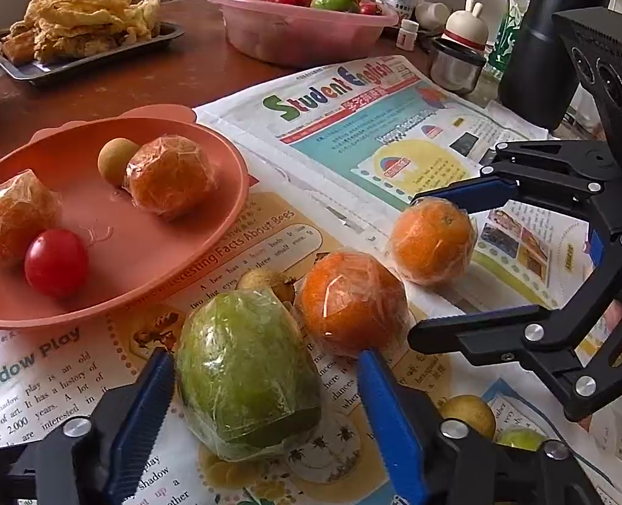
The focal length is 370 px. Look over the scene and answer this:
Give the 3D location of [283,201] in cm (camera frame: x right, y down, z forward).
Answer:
(-1.5, -2.8, 19.9)

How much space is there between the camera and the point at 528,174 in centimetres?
16.3

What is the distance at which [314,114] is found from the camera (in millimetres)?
274

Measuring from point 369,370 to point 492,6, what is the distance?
871 mm

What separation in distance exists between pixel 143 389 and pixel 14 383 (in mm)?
71

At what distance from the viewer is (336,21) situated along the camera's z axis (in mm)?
288

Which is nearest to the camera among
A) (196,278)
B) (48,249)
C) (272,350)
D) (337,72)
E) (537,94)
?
(272,350)

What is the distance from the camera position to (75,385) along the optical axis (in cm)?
10.9

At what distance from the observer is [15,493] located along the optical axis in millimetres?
48

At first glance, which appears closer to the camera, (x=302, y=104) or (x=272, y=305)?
(x=272, y=305)

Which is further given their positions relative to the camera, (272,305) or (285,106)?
(285,106)

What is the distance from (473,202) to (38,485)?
0.21 m

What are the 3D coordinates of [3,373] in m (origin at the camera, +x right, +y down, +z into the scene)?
(-0.117, 0.046, 0.101)

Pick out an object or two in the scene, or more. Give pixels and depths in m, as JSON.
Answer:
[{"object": "wrapped green fruit", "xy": [245, 373], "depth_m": 0.089}, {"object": "tomato", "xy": [56, 262], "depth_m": 0.118}]

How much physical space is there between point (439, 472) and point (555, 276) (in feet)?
0.65

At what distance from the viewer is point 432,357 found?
15.0cm

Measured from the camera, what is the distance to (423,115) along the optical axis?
1.048 ft

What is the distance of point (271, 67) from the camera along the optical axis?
342 millimetres
